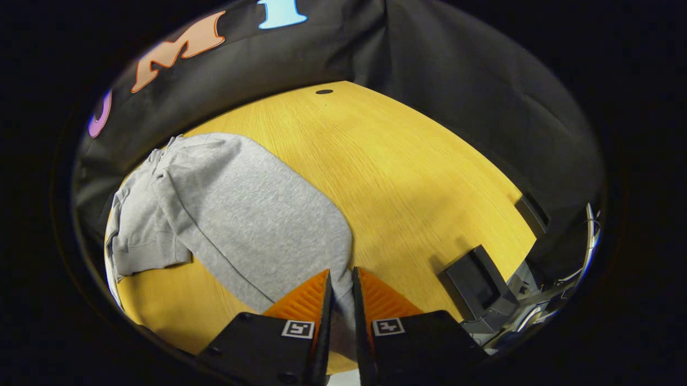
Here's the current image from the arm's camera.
Find the depth of the surface at (x=480, y=123). In mm, please.
415 millimeters.
Calculate the distance from the surface at (x=280, y=151) to the surface at (x=332, y=109). In mm, please.
192 millimeters.
What's the camera depth reading for the surface at (x=332, y=109)? In mm, please.
370 millimeters.
Depth of the surface at (x=275, y=137) from the viewer? In mm, please.
305 millimeters.
Give an estimate of the distance between the surface at (x=320, y=279) and the surface at (x=491, y=220). In mm, please.
213 millimeters.
Would you say the surface at (x=320, y=279) sits under 300 millimeters away from the camera? Write 1 for yes and 0 for no.
1
